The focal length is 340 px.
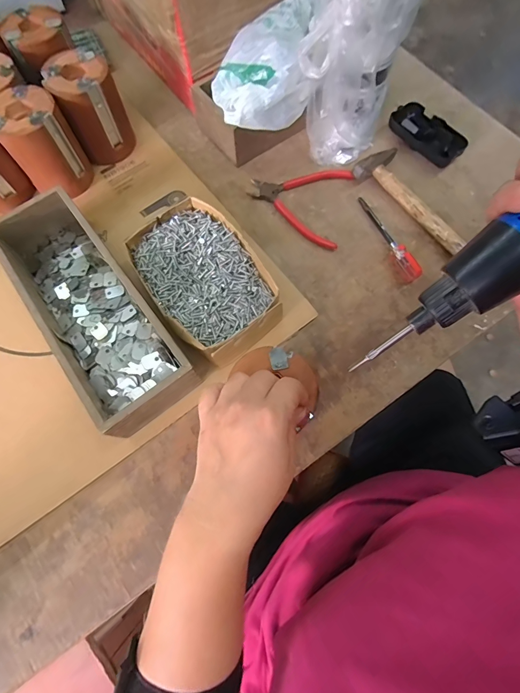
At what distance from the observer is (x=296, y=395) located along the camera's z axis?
0.238 m

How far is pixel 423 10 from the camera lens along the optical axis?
1.455 metres

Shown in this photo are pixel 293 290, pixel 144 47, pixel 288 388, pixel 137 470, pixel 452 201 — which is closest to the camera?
pixel 288 388

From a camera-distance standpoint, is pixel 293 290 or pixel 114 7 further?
pixel 114 7

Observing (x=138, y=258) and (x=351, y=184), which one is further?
(x=351, y=184)

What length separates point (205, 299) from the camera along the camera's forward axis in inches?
14.62

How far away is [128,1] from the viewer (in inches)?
19.03

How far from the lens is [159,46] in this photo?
19.53 inches

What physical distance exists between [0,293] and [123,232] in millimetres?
167

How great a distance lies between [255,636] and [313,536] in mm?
117

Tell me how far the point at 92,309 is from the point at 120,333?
45 millimetres

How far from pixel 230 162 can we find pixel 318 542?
49.3cm

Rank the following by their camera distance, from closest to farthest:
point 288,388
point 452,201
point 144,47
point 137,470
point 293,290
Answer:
point 288,388 < point 137,470 < point 293,290 < point 452,201 < point 144,47

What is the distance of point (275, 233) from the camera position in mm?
461

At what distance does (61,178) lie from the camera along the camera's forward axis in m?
0.440

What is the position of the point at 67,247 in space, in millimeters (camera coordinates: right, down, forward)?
(-241, -124, 429)

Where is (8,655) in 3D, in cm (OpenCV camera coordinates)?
(-23.3, 28.6, 31.8)

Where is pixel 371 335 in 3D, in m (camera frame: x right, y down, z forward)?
(0.134, -0.014, 0.413)

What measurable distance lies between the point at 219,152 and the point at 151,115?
4.97 inches

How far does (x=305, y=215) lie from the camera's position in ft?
1.536

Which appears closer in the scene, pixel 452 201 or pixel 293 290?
pixel 293 290

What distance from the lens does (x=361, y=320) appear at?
0.419m

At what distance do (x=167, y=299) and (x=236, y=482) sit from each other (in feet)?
0.761
